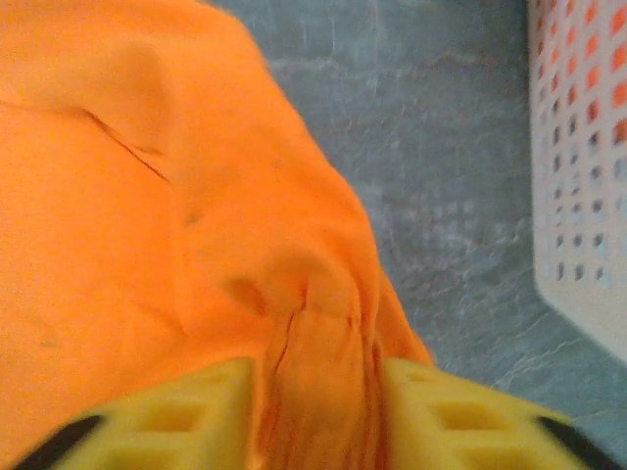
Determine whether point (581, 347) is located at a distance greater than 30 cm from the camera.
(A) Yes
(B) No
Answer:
(B)
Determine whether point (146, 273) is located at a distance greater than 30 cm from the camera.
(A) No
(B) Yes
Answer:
(A)
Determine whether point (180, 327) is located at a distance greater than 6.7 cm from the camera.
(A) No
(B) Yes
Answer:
(B)
